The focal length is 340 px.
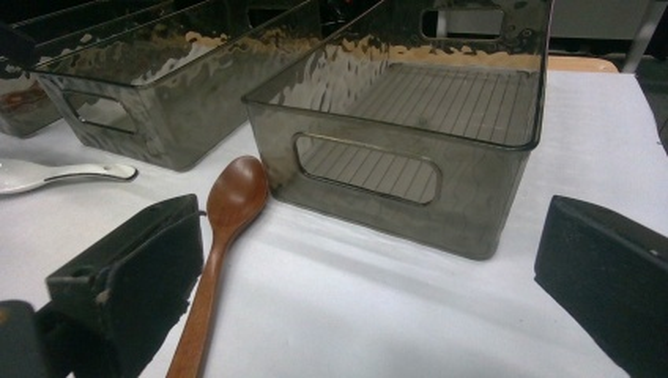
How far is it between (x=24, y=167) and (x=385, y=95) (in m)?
0.336

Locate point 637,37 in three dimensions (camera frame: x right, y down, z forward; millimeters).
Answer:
(1166, -582, 1308)

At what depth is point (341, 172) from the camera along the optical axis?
256 millimetres

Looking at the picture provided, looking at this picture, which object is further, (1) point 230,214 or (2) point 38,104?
(2) point 38,104

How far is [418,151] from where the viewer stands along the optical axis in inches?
6.39

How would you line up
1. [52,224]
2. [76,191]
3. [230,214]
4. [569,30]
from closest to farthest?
[230,214] → [52,224] → [76,191] → [569,30]

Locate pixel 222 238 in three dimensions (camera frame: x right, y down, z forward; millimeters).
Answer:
(-66, 30, 206)

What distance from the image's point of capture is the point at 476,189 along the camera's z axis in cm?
16.1

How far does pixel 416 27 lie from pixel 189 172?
282 mm

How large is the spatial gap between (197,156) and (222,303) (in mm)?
148

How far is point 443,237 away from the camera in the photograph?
0.622ft

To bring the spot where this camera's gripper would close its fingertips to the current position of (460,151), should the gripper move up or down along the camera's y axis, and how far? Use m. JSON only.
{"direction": "up", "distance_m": 0.023}

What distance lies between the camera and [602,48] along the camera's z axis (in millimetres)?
1573

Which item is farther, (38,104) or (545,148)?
(38,104)

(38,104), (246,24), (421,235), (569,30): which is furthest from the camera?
(569,30)

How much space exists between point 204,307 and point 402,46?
0.344 meters

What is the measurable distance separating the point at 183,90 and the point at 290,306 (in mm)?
183

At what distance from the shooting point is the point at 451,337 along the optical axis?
158 mm

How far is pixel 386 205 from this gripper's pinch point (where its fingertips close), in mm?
86

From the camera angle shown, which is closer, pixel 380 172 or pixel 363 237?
pixel 363 237

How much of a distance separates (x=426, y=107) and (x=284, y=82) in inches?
5.82

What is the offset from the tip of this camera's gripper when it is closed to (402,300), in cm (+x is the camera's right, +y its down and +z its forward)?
(2.7, 5.1, 6.3)

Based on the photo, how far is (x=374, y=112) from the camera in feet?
1.054

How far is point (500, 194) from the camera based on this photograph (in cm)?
15.8

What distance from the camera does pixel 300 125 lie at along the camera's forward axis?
7.31 inches

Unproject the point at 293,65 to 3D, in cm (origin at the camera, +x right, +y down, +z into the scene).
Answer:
(-2.7, -8.6, 23.7)

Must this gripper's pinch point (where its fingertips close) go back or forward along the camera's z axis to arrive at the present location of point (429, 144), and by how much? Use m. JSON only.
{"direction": "forward", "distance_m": 0.044}
